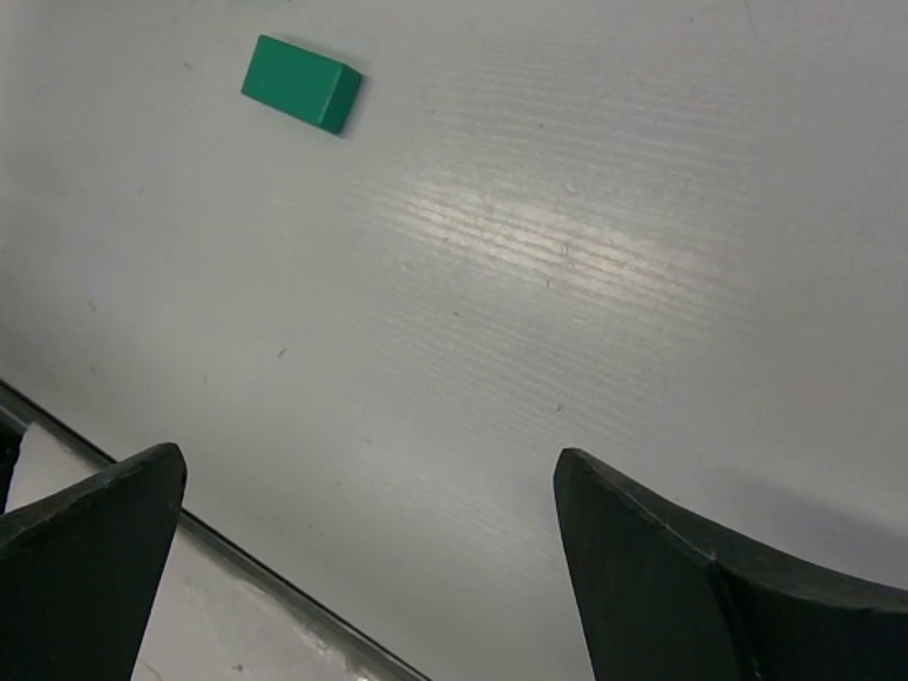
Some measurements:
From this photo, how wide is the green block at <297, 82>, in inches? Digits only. 1.1
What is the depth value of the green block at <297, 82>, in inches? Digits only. 12.0
